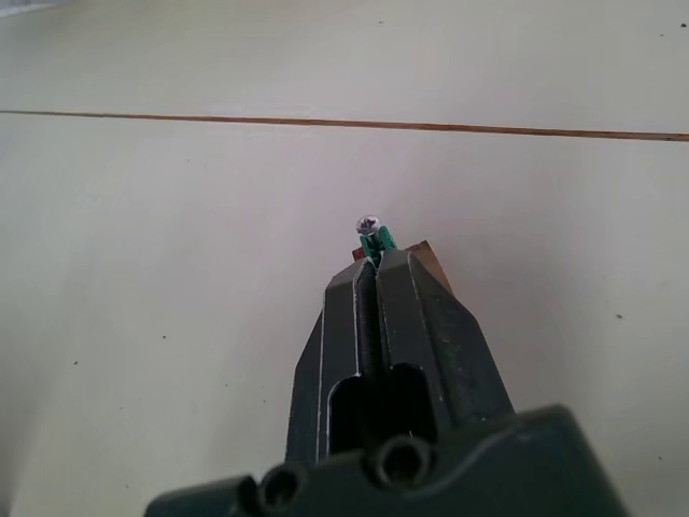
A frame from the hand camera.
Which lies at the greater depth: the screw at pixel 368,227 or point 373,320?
My answer is the screw at pixel 368,227.

